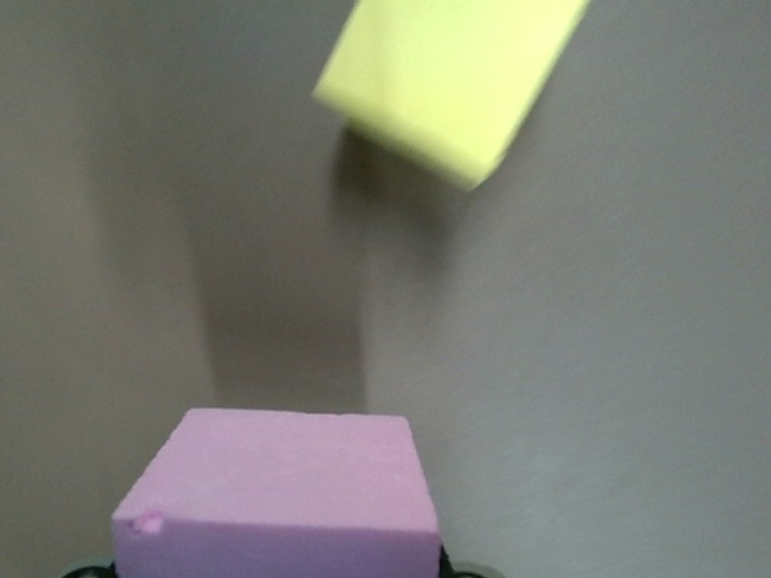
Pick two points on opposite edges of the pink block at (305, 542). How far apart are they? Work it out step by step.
Actual size: about 6.4 cm
Edges: (116, 542), (438, 542)
Size in the image = 438 - 116 = 322 px
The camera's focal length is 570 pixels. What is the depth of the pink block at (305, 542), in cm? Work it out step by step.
Distance from the camera = focal length * actual size / size in the image = 570 * 6.4 / 322 = 11.3 cm
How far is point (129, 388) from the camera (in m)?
0.265
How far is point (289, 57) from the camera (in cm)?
22.6
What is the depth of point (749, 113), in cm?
20.3
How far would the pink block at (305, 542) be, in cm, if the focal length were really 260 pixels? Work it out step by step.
Distance from the camera = focal length * actual size / size in the image = 260 * 6.4 / 322 = 5.2 cm
